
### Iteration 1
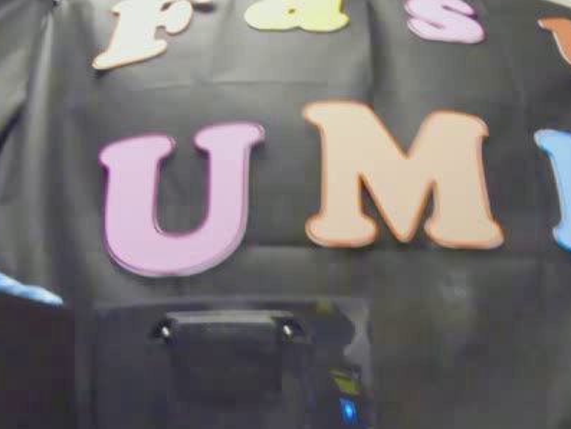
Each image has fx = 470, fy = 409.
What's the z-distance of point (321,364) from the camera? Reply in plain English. 19.8 in from the camera.
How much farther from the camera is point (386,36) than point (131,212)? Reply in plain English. Point (386,36) is 4.8 in farther back.
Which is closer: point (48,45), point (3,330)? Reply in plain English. Point (3,330), it seems.
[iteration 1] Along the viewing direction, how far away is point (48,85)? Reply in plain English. 37.1 in or so.

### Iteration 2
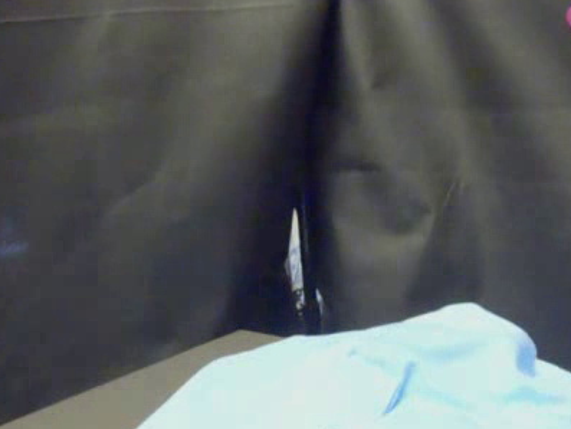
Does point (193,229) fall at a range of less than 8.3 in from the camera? nope
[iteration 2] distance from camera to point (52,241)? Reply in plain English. The camera is 13.5 in from point (52,241).
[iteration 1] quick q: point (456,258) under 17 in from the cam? nope
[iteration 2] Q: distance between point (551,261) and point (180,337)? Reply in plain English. My estimate is 14.5 in.
